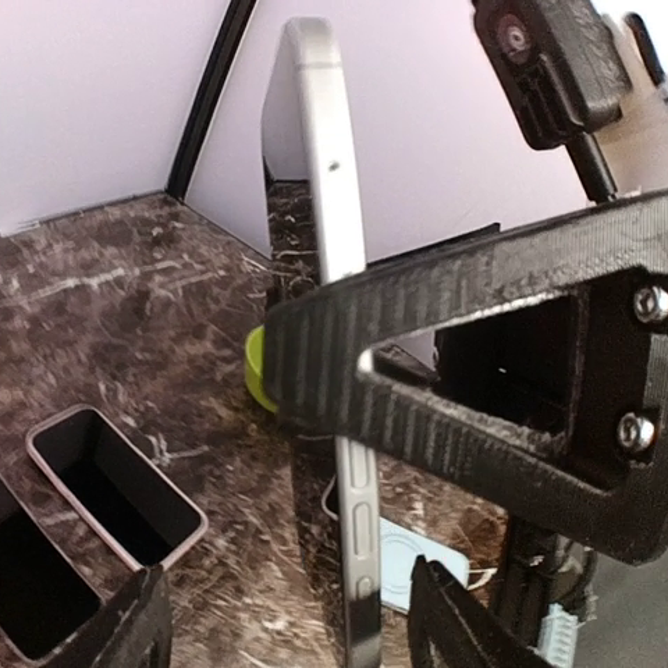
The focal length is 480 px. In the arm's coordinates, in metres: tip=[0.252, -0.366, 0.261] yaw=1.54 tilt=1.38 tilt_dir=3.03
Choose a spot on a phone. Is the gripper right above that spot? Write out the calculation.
Phone: at (22, 581)
Where the gripper would land: (291, 589)
Gap right in the picture ≈ -0.091 m
Gap up in the picture ≈ 0.070 m
Picture right, in the arm's axes = (cos(yaw), sin(yaw)) = (cos(1.54), sin(1.54)) = (0.031, 1.000)
Picture up, in the arm's axes = (-sin(yaw), cos(yaw)) = (-1.000, 0.031)
Move = gap right * picture right + gap up * picture up = -0.091 * (0.031, 1.000) + 0.070 * (-1.000, 0.031) = (-0.073, -0.089) m
Goal = tip + move = (0.252, -0.366) + (-0.073, -0.089) = (0.179, -0.455) m
Length of the move = sqrt((-0.073)^2 + (-0.089)^2) = 0.115 m
Lined up (within 0.02 m)? 0.115 >= 0.02, so no
